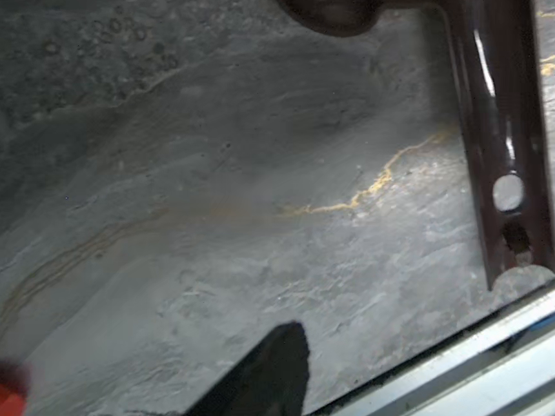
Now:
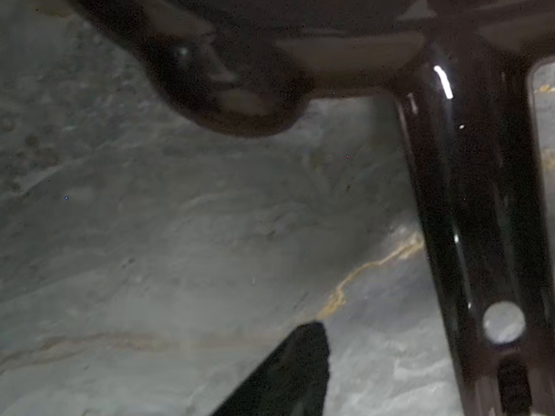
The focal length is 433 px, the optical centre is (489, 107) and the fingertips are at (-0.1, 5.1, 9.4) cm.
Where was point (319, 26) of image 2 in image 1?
out of view
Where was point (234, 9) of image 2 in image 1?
out of view
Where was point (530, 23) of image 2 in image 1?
out of view
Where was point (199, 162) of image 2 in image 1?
[287, 66]
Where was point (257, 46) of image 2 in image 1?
out of view
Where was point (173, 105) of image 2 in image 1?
[280, 17]
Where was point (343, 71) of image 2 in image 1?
out of view
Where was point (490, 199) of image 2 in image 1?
[504, 95]
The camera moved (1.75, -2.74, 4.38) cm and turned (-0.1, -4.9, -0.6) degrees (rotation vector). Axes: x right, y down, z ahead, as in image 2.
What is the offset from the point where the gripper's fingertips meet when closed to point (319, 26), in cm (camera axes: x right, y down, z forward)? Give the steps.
In image 1: out of view, so can't triangulate
Depth by eye ≈ 10.3 cm
Right of the camera = (x − centre x) × depth ÷ focal length = (319 − 489) × 10.3 ÷ 433 = -4.0 cm
Down from the camera = (y − centre y) × depth ÷ focal length = (26 − 107) × 10.3 ÷ 433 = -1.9 cm
From the fingertips = (right, down, depth) − fingertips = (-4.0, -1.9, 10.3) − (-0.1, 5.1, 9.4) = (-3.9, -7.0, 0.9) cm
Between the fingers? no
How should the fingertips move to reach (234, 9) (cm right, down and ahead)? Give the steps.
In image 1: out of view, so can't triangulate
Depth by eye ≈ 10.1 cm
Right of the camera ≈ -5.9 cm
Down from the camera ≈ -2.1 cm
From the fingertips = (right, down, depth) − fingertips = (-5.9, -2.1, 10.1) − (-0.1, 5.1, 9.4) = (-5.8, -7.2, 0.7) cm
Between the fingers? no
